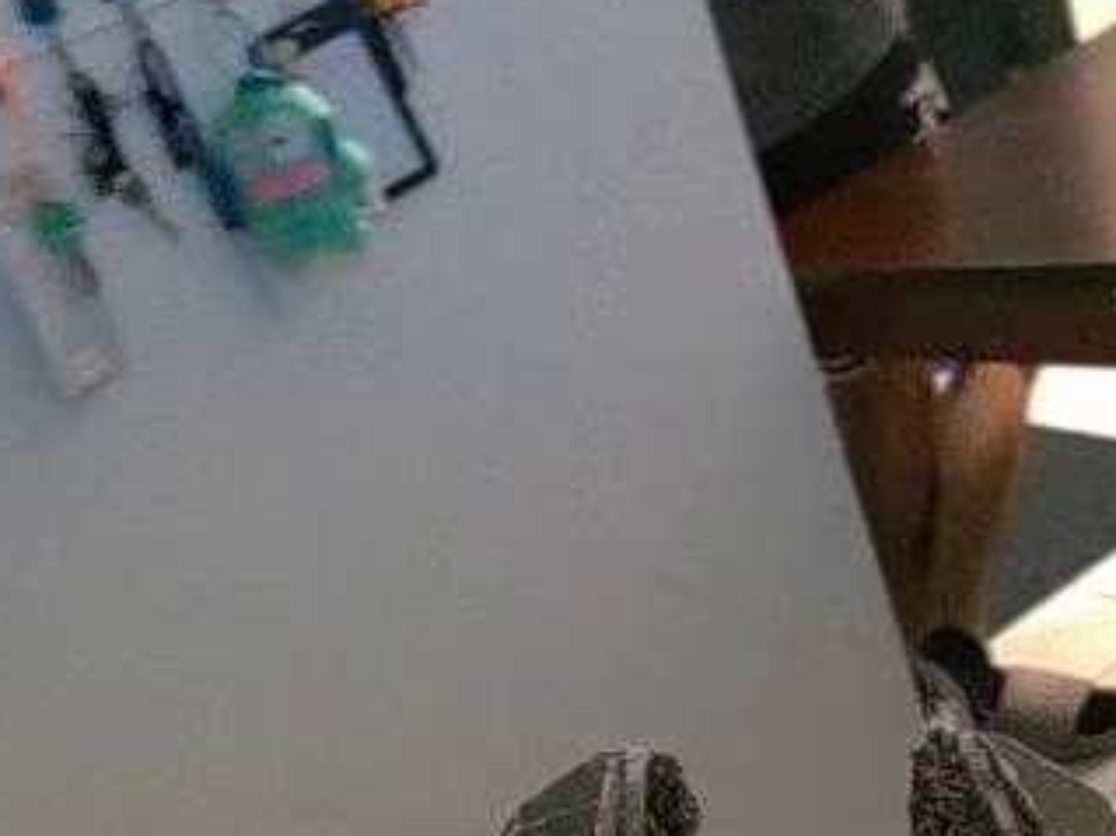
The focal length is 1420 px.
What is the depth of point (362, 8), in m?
0.74
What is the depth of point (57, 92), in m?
0.67
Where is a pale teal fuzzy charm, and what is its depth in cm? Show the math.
Pixel: (295, 169)
Opposite edges: (261, 72), (332, 254)
Size in pixels = √((332 − 261)² + (254 − 72)²) = 195 px
True size ≈ 9.5 cm
Distance from the camera = focal length × true size ÷ size in pixels = 1420 × 9.5 ÷ 195 = 69.2 cm
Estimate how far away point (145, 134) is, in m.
0.69
